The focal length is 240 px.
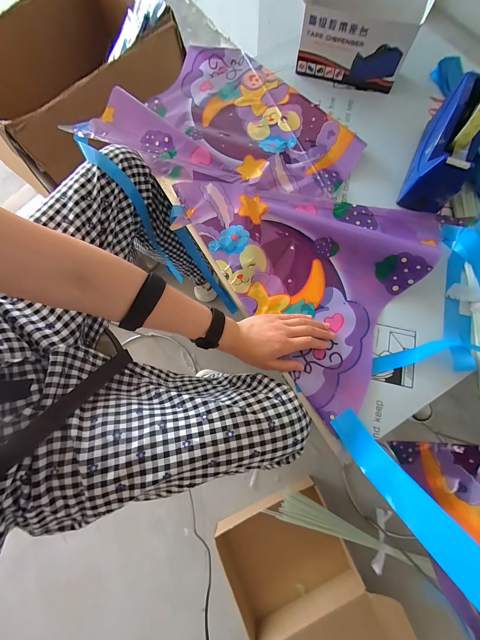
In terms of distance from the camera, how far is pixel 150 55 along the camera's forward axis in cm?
72.3

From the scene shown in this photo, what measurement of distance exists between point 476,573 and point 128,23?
1.31 metres

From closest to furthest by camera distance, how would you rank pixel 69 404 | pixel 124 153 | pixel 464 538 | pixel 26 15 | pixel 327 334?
pixel 464 538, pixel 69 404, pixel 327 334, pixel 124 153, pixel 26 15

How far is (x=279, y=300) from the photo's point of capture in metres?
0.42

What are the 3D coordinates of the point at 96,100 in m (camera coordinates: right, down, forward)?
(-0.394, -0.602, 0.656)

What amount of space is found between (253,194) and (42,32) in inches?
40.48

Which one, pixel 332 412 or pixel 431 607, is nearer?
pixel 332 412

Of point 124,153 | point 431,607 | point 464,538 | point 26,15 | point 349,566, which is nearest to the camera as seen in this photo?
point 464,538

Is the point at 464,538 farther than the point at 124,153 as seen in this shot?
No

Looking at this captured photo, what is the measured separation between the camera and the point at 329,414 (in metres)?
0.36

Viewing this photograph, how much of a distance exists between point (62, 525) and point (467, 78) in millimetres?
917

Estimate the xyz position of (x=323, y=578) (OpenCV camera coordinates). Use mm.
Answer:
(238, 737, 681)

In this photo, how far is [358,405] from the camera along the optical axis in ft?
1.19

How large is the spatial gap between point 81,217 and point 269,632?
3.503 ft

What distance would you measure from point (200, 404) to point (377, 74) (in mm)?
740

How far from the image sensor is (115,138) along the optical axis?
48.1cm

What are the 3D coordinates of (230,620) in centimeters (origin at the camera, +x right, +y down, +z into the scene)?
(-2.5, 79.1, 62.9)

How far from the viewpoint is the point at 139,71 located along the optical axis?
75.8 centimetres

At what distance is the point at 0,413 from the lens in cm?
27.1

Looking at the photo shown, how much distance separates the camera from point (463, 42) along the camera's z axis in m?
0.48

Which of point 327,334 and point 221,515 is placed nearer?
point 327,334

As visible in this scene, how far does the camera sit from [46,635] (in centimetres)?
63.2

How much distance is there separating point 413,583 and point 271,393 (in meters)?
0.73
